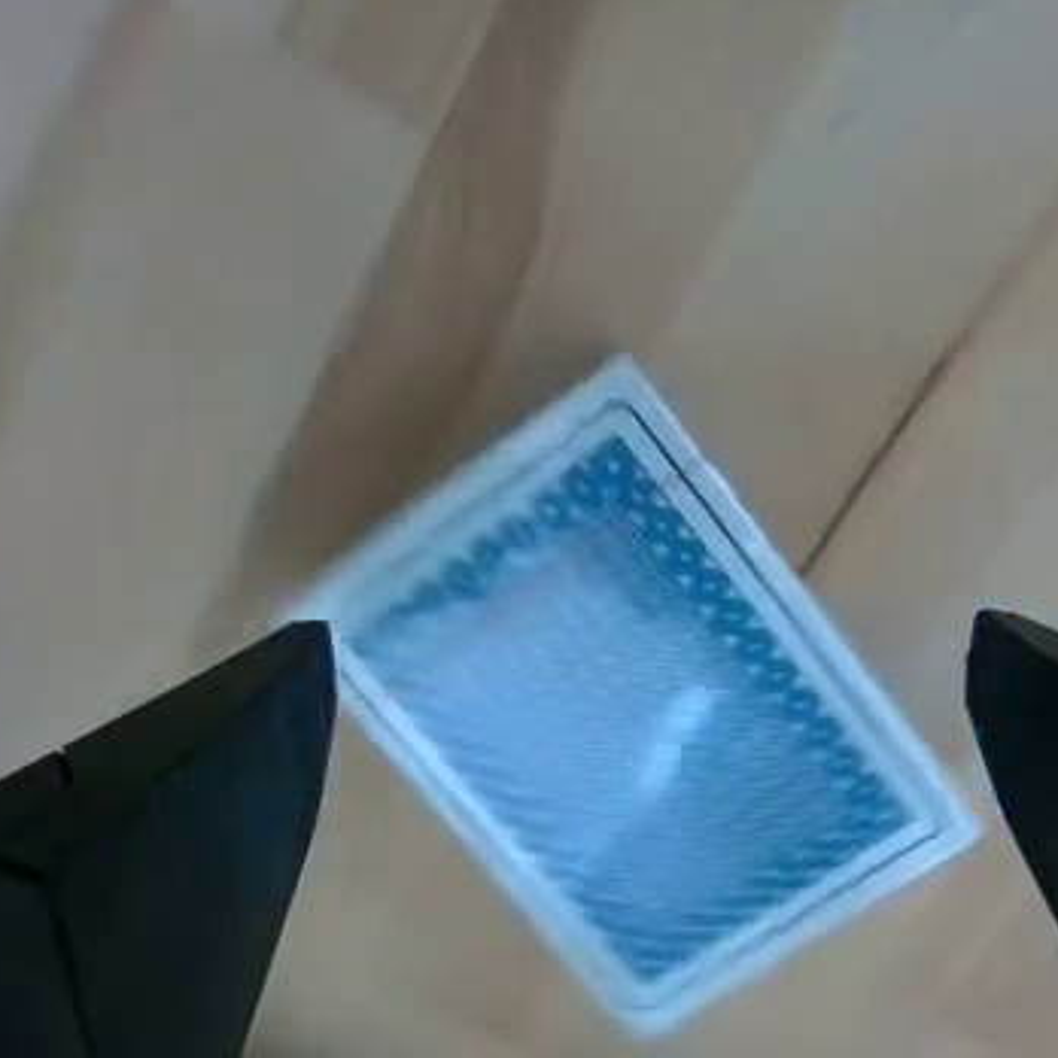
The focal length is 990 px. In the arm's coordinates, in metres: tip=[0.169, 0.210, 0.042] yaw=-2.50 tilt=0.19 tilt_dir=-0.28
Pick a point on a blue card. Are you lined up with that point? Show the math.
Blue card: pixel (630, 694)
Going straight down, the gripper lands at: (682, 581)
Error right in the picture ~ -0.007 m
Error up in the picture ~ -0.018 m
Picture right, in the arm's axes = (cos(yaw), sin(yaw)) = (cos(-2.50), sin(-2.50)) = (-0.801, -0.598)
Picture up, in the arm's axes = (-sin(yaw), cos(yaw)) = (0.598, -0.801)
Move = error right * picture right + error up * picture up = -0.007 * (-0.801, -0.598) + (-0.018) * (0.598, -0.801) = (-0.005, 0.019) m
Goal = tip + move = (0.169, 0.210) + (-0.005, 0.019) = (0.164, 0.229) m
Length of the move = sqrt((-0.005)**2 + 0.019**2) = 0.01965 m
Lined up (within 0.02 m)? 0.01965 < 0.02, so yes
